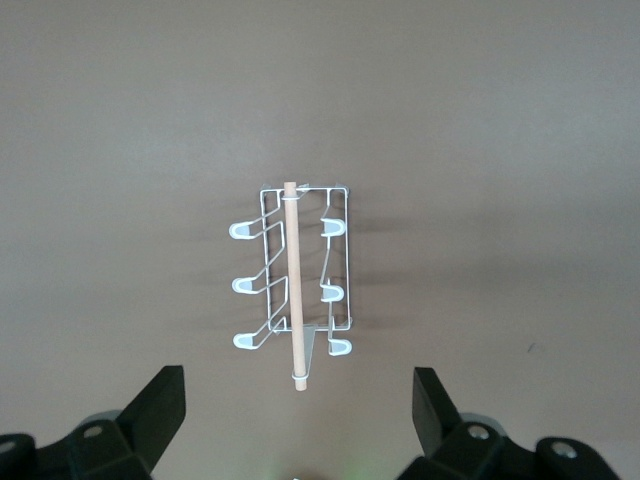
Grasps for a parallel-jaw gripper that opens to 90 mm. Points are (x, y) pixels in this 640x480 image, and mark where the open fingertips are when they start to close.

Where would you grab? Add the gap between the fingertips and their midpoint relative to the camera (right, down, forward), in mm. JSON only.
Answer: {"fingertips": [[332, 240], [333, 207]], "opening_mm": 41, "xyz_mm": [12, -25, 475]}

